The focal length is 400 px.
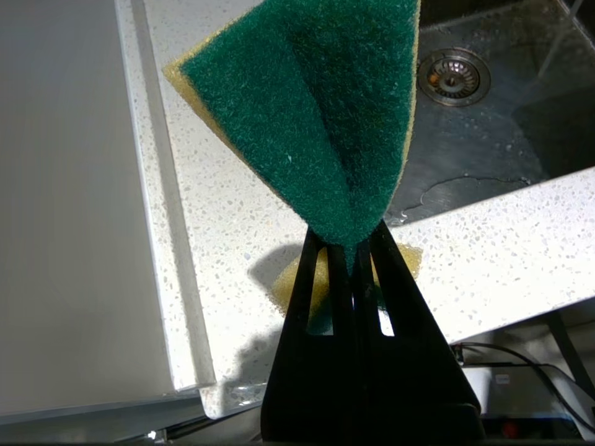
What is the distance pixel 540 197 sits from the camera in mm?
333

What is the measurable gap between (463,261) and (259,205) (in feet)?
0.59

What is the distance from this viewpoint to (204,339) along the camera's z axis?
12.37 inches

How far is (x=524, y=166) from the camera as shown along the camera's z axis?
0.58 m

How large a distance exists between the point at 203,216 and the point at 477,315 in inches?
9.53

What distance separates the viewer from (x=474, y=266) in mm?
319

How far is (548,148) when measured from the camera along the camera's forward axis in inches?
23.21

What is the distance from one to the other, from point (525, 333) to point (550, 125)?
63.8 centimetres

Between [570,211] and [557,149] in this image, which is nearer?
[570,211]

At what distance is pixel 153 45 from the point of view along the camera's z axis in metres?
0.45

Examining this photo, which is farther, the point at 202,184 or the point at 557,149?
the point at 557,149

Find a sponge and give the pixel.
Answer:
[313,118]

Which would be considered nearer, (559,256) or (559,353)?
(559,256)

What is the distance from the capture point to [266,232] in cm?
34.7

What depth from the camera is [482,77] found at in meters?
0.65

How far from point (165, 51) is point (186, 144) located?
13.0cm

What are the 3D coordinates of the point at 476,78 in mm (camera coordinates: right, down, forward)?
(294, -237, 651)

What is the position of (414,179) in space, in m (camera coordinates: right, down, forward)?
(0.176, -0.065, 0.600)
